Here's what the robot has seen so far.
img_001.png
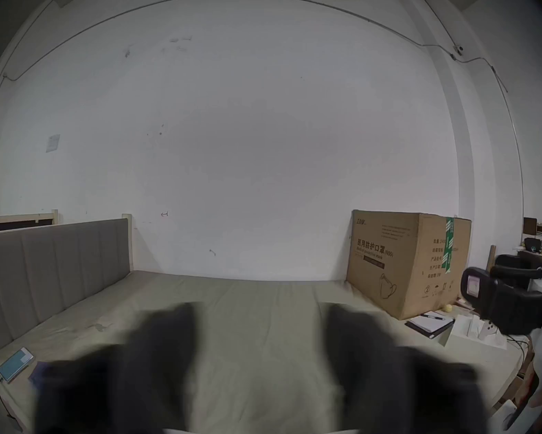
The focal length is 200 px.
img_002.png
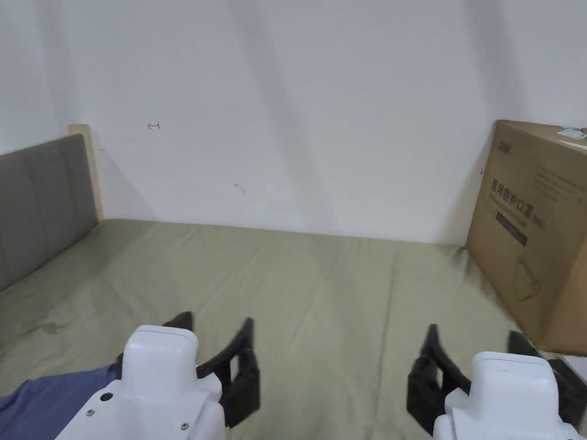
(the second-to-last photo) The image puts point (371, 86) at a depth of 1.26 m.
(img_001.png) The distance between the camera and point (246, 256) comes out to 1.21 m.
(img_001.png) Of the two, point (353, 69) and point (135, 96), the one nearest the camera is point (135, 96).
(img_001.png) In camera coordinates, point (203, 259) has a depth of 1.17 m.
